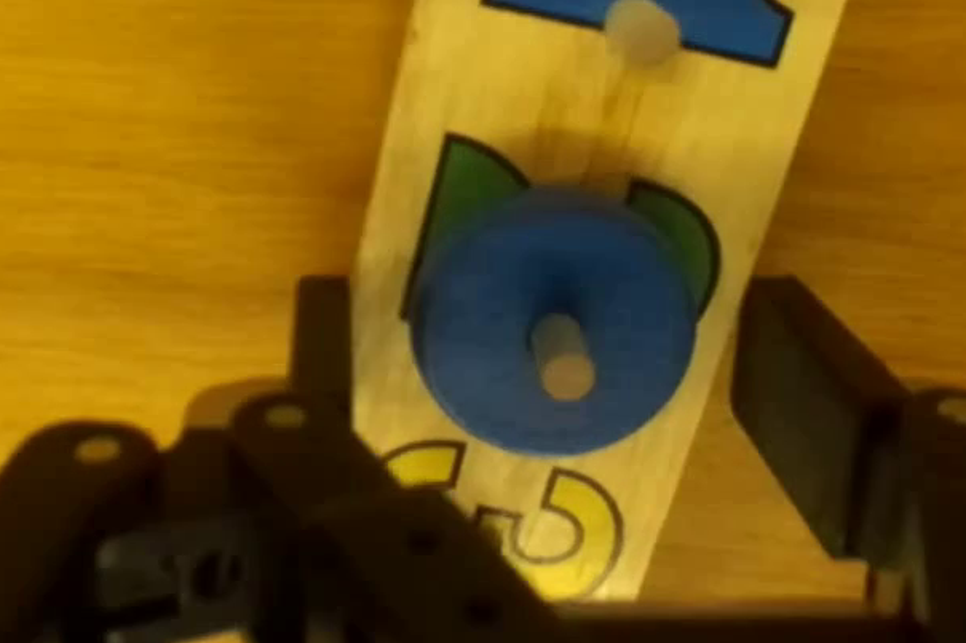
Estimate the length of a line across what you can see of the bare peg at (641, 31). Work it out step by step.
Physical span ≈ 1.0 cm
Endpoints: (613, 3), (669, 59)
Span in pixels = sqrt((669 - 613)^2 + (59 - 3)^2) = 79 px
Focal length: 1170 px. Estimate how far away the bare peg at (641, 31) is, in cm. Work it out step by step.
Distance = focal length * physical span / span in pixels = 1170 * 1.0 / 79 = 14.8 cm
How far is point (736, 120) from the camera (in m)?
0.153
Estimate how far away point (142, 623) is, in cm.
11.3
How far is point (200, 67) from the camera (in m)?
0.164
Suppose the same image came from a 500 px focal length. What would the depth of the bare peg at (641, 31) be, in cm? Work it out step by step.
Distance = focal length * physical span / span in pixels = 500 * 1.0 / 79 = 6.3 cm
